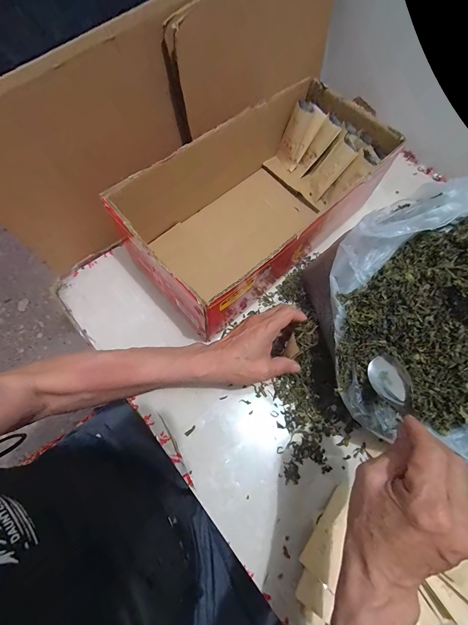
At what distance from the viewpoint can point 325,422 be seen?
412 millimetres

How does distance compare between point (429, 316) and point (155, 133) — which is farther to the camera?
point (155, 133)

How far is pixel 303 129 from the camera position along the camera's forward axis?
1.725 ft

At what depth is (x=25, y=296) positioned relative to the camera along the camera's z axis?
1126 mm

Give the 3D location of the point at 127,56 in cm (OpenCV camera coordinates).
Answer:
(-14.2, -34.2, 36.6)

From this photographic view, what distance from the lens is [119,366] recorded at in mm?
338

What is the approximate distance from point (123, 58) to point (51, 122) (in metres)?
0.132

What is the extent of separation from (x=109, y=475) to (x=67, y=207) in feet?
1.687

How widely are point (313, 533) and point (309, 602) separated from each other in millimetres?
67

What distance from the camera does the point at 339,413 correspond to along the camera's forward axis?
0.418 meters

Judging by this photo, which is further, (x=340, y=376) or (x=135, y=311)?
(x=135, y=311)

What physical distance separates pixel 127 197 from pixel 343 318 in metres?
0.349

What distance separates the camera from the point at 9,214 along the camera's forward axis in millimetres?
513

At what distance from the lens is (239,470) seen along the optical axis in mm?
381

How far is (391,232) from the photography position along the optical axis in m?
0.339

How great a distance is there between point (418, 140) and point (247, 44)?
2.184ft

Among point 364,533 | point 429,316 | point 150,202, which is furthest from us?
point 150,202

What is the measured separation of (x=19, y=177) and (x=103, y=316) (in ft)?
0.855

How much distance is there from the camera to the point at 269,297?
19.07 inches

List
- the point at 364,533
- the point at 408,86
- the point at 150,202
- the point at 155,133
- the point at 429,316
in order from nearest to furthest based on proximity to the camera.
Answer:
1. the point at 364,533
2. the point at 429,316
3. the point at 150,202
4. the point at 155,133
5. the point at 408,86

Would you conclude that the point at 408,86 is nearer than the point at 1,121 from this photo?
No

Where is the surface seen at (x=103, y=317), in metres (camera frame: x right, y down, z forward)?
(-0.220, 0.008, 0.462)

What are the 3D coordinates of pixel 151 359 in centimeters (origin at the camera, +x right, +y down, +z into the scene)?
(-10.6, 5.9, 34.8)
